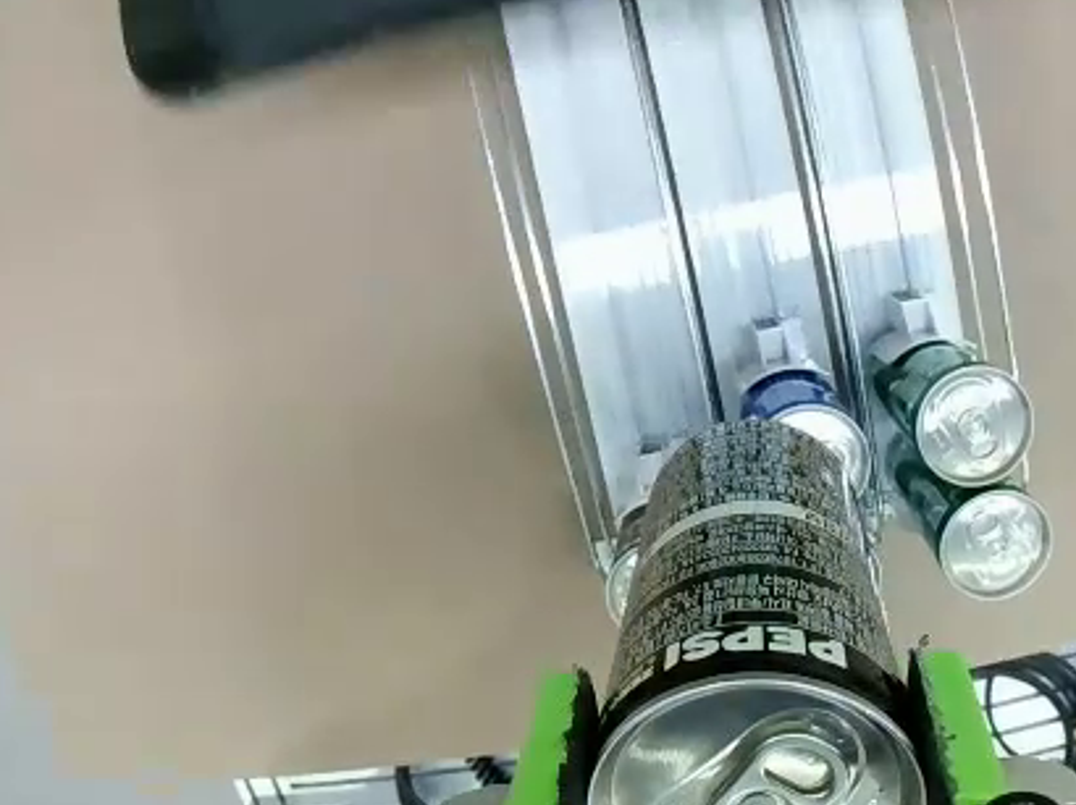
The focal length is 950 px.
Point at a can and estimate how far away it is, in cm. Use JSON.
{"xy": [964, 415], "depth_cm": 38.7}
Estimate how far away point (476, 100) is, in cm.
49.1
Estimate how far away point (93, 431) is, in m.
0.549
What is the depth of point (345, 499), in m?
0.555
